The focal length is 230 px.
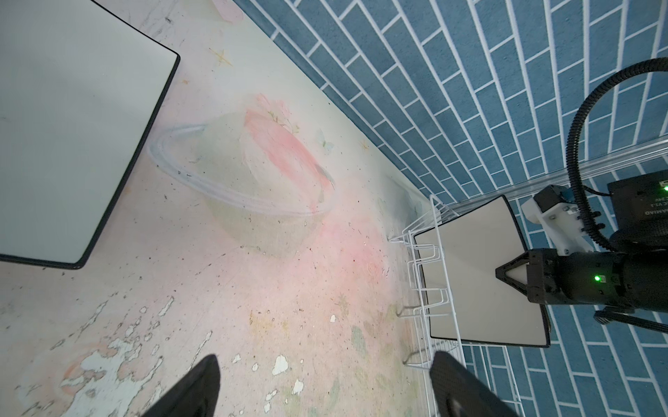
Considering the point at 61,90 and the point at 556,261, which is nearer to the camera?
the point at 61,90

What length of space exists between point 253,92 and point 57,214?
25.7 cm

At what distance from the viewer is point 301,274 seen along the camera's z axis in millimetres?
320

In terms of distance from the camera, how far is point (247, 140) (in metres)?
0.311

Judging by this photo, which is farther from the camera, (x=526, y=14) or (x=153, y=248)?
(x=526, y=14)

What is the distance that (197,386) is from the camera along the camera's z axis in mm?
75

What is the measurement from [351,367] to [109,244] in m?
0.320

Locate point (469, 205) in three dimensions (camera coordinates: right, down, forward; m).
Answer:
(0.511, -0.073, 0.824)

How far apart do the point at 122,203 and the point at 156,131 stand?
78 mm

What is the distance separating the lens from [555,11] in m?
0.367

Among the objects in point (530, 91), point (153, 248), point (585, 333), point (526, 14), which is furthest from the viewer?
point (585, 333)

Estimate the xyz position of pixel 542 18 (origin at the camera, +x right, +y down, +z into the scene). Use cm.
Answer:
(34.8, -31.3, 37.6)

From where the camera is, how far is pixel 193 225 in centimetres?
23.8

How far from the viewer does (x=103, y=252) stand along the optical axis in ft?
0.608

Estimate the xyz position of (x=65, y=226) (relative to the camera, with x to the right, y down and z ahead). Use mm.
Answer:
(-192, -2, 173)

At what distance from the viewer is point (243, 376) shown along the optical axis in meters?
0.237

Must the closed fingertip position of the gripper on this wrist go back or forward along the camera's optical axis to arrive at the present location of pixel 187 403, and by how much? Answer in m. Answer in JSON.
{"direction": "back", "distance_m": 0.025}

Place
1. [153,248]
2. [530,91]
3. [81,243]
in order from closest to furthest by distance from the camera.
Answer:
[81,243] → [153,248] → [530,91]

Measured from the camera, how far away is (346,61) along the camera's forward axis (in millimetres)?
449

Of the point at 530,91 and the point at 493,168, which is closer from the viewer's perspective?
the point at 530,91

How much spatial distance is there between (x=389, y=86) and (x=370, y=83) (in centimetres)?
4.0

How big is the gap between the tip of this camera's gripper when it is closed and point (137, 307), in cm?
18.2

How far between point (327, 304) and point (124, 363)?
22.7 centimetres

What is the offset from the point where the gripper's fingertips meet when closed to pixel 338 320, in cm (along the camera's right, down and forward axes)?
(2.1, 7.8, 25.7)

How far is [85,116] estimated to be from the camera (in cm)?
19.7

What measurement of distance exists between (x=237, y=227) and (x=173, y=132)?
0.112m

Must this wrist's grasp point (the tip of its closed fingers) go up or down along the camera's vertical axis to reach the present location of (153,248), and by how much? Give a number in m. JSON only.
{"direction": "up", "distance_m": 0.034}
